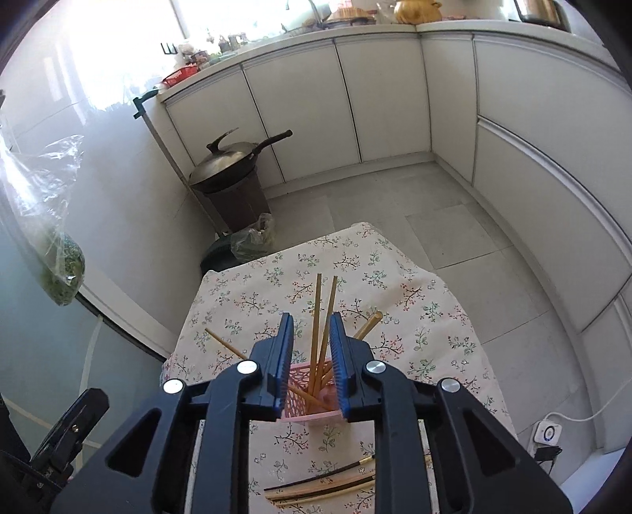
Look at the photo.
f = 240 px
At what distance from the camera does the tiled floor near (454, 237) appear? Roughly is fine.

The camera is 32 inches from the tiled floor near (454, 237).

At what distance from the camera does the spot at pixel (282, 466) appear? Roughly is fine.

The camera is 11 inches from the spot at pixel (282, 466).

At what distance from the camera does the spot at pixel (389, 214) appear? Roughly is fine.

The camera is 38 inches from the spot at pixel (389, 214).

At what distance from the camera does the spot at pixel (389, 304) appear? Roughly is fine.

The camera is 16 inches from the spot at pixel (389, 304).

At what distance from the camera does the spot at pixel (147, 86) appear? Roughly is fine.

The camera is 26 inches from the spot at pixel (147, 86).

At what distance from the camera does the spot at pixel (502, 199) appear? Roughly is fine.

The camera is 26 inches from the spot at pixel (502, 199).

